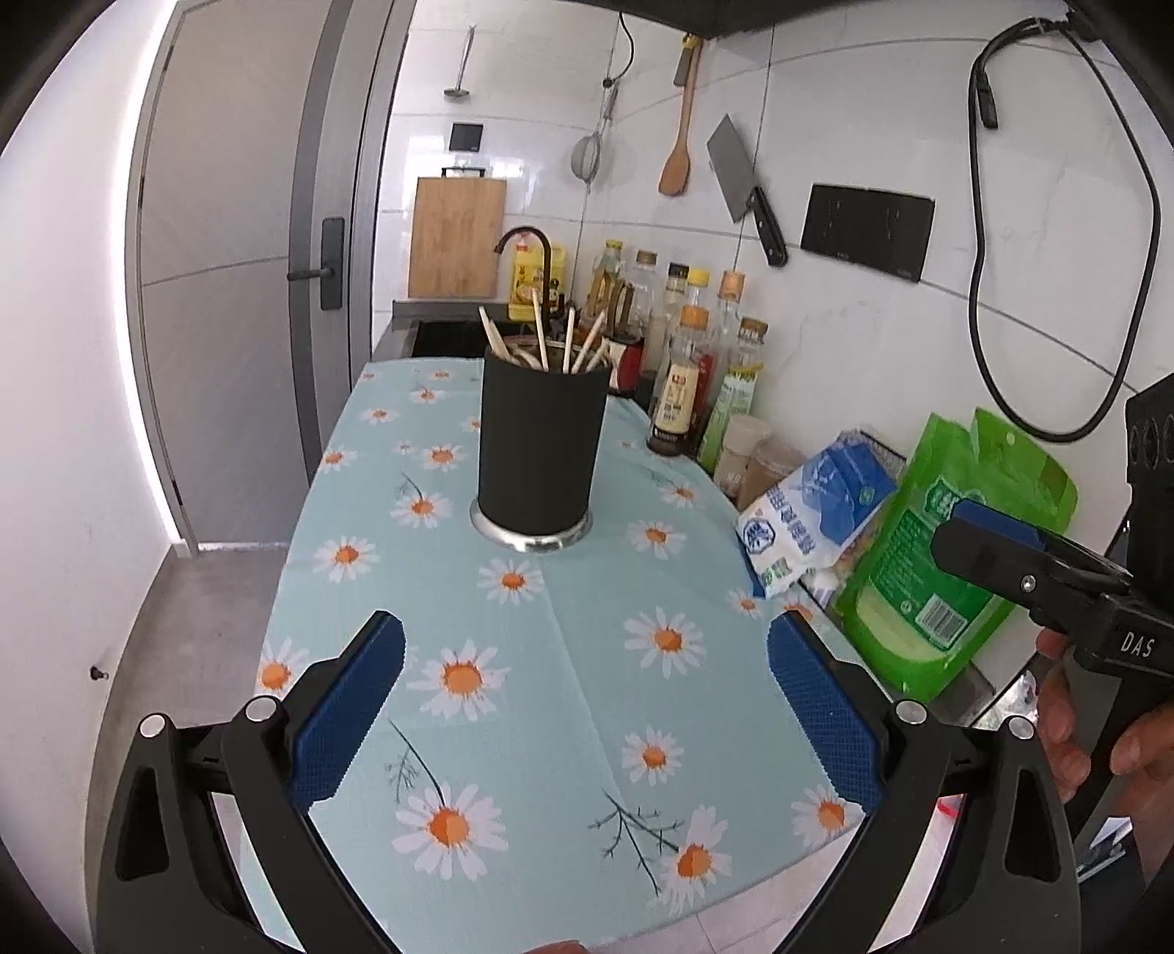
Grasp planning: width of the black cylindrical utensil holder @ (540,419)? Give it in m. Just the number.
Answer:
0.10
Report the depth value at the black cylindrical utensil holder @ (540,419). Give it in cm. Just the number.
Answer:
35
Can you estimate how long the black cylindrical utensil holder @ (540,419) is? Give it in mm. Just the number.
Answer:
179
